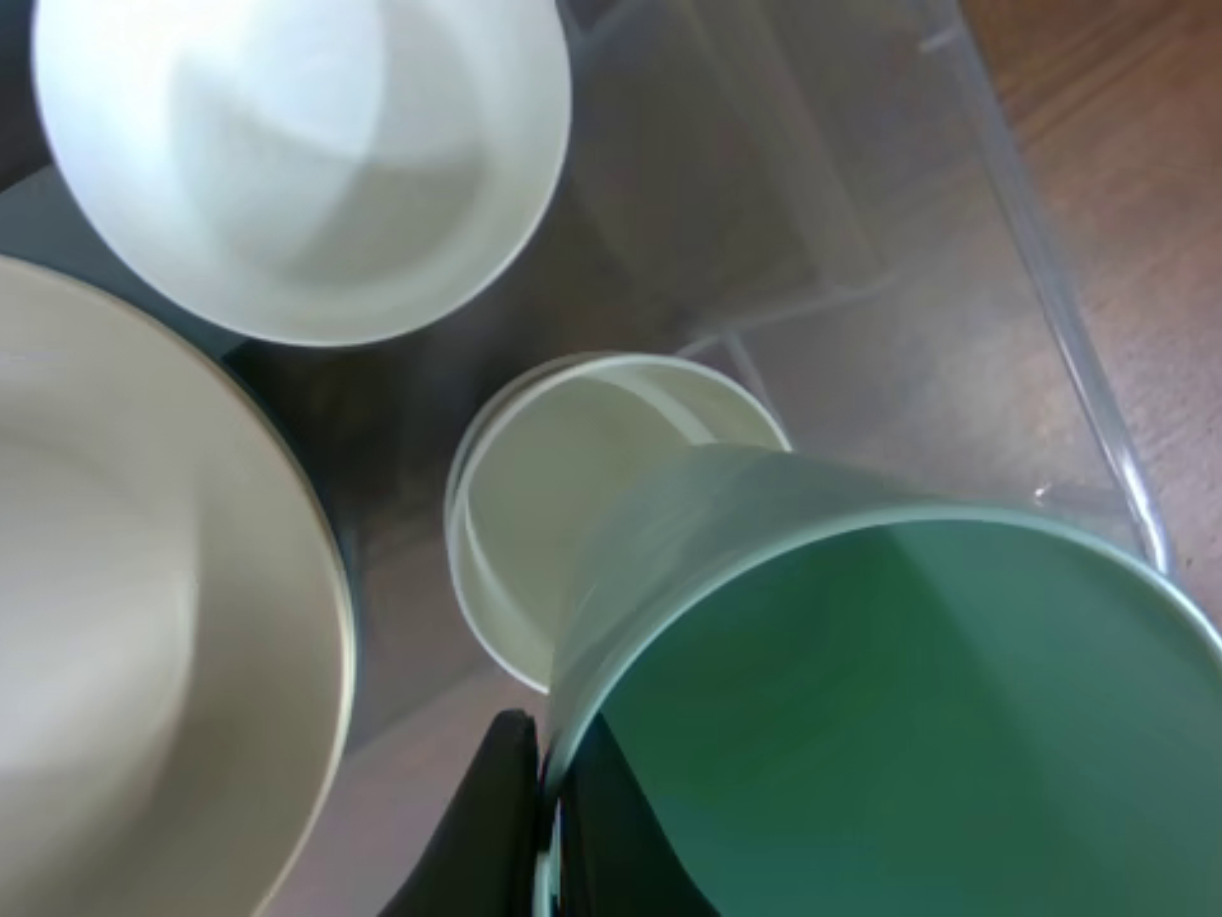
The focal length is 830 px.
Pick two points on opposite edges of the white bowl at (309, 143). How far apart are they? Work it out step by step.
True size ≈ 11.4 cm
Edge pixels: (64, 173), (558, 173)
Apparent size = 558 - 64 = 494 px
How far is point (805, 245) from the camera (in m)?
0.292
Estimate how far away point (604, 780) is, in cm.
7.4
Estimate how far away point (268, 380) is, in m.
0.262
